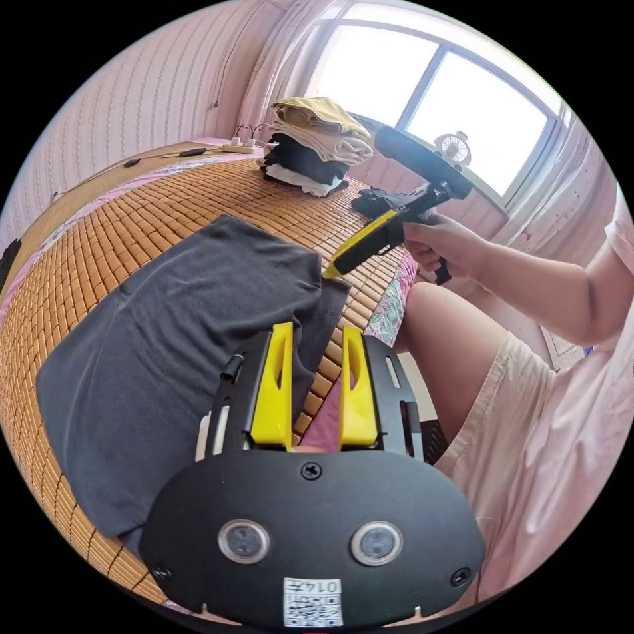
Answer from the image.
How far into the scene is the spot at pixel (211,310), counting from the camera?
A) 98 mm B) 200 mm C) 410 mm D) 48 mm
-> B
How far into the scene is the spot at pixel (320,358), counting from the camera?
A) 105 mm B) 208 mm C) 412 mm
-> B
How far into the scene is the spot at pixel (208,359), counting from the camera?
A) 346 mm B) 708 mm C) 1447 mm D) 169 mm
-> D
How far into the scene is the spot at pixel (284,178), counting from the camera?
A) 214 mm B) 468 mm
-> B
How far into the scene is the spot at pixel (465,436), counting from the camera?
A) 101 mm B) 66 mm C) 153 mm
-> C
